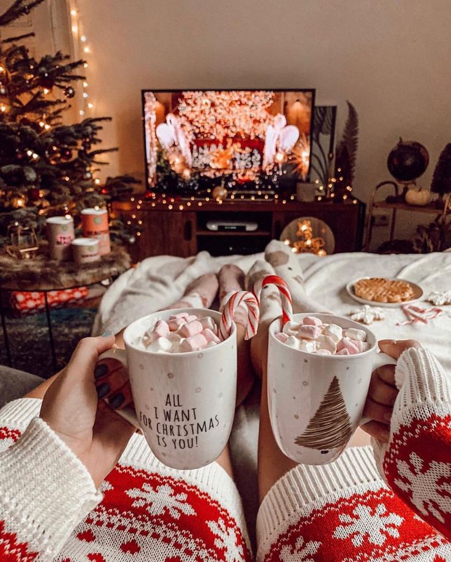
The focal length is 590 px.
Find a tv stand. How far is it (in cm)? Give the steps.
Location: (267, 216)
Opposite edges: (114, 212), (363, 221)
Apparent size = √((363 − 114)² + (221 − 212)²) = 249 px
Real size ≈ 129.7 cm
Depth = focal length × real size / apparent size = 590 × 129.7 / 249 = 307.3 cm
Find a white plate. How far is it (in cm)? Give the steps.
Location: (385, 304)
Opposite edges: (348, 293), (422, 295)
Apparent size = √((422 − 348)² + (295 − 293)²) = 74 px
Real size ≈ 22.3 cm
Depth = focal length × real size / apparent size = 590 × 22.3 / 74 = 177.8 cm
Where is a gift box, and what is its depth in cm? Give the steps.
Location: (40, 301)
Opposite edges: (10, 303), (87, 294)
Apparent size = √((87 − 10)² + (303 − 294)²) = 78 px
Real size ≈ 34.4 cm
Depth = focal length × real size / apparent size = 590 × 34.4 / 78 = 260.2 cm
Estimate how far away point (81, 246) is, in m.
1.81
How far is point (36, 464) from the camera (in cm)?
100.4
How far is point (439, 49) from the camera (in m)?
3.10
